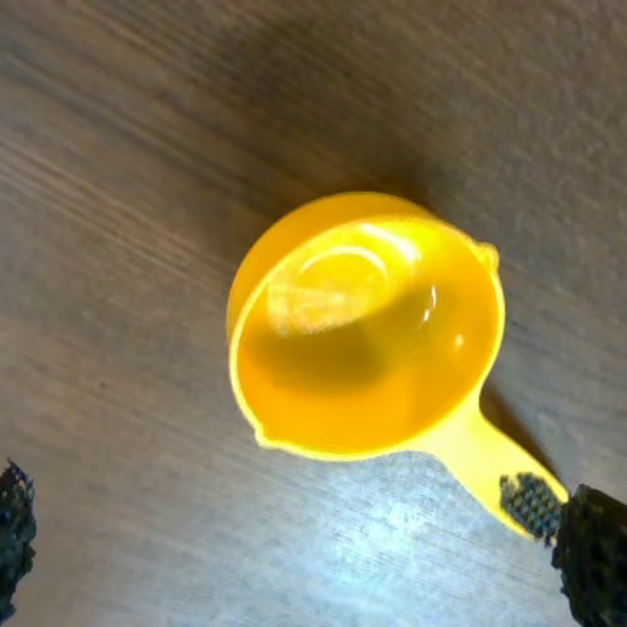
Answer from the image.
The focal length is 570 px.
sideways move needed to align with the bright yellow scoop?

Right: 1.8 cm.

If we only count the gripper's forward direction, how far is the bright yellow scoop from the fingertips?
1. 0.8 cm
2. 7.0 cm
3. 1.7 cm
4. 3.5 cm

2.

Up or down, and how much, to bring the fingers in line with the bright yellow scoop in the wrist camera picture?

Up: 0.5 cm.

